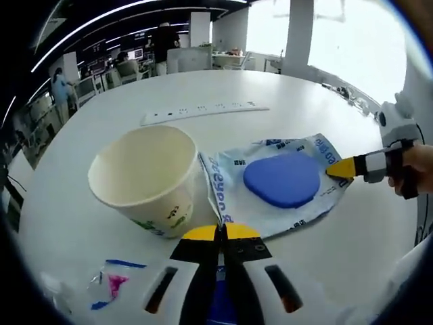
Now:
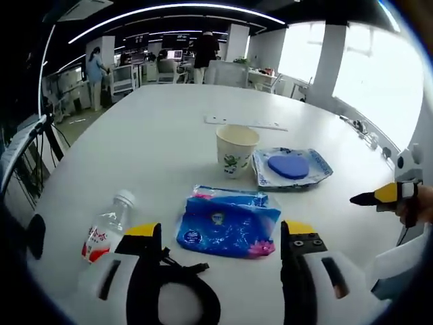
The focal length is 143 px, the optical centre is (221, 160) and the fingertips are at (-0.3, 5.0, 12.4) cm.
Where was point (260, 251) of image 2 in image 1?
out of view
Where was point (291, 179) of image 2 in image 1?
[291, 207]
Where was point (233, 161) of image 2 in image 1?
[147, 226]
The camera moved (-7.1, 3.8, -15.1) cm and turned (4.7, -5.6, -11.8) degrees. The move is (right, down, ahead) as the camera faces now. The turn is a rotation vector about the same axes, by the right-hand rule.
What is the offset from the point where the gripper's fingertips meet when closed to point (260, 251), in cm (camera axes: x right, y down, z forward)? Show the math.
Match in image 1: out of view, so can't triangulate
Estimated depth ~ 15.2 cm
Right of the camera ~ 5.0 cm
Down from the camera ~ 11.6 cm
From the fingertips = (right, down, depth) - fingertips = (5.0, 11.6, 15.2) - (-0.3, 5.0, 12.4) = (5.3, 6.6, 2.8) cm
If I closed now, would that point be between the fingertips? no
